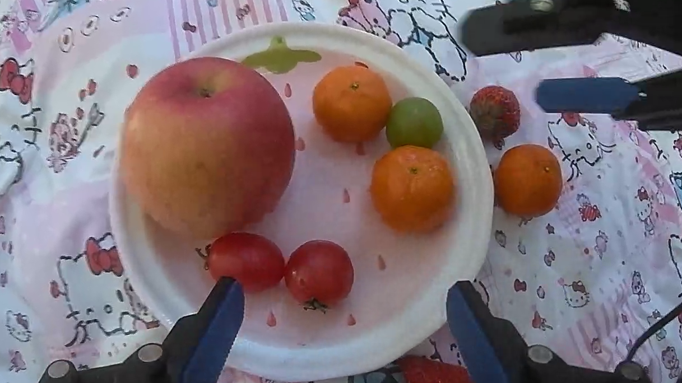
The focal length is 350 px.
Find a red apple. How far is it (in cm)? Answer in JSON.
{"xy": [208, 144], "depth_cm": 11.5}
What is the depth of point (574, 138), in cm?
21.2
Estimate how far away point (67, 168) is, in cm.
15.4
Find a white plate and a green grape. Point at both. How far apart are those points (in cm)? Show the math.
White plate: pixel (286, 351), depth ≈ 13.9 cm
Green grape: pixel (413, 123), depth ≈ 17.4 cm
Difference in the image plane ≈ 12.2 cm
Depth difference = 17.4 − 13.9 = 3.5 cm
Total distance = √(difference in the image plane² + depth difference²) = √(12.2² + 3.5²) = 12.7 cm
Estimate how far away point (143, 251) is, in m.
0.142
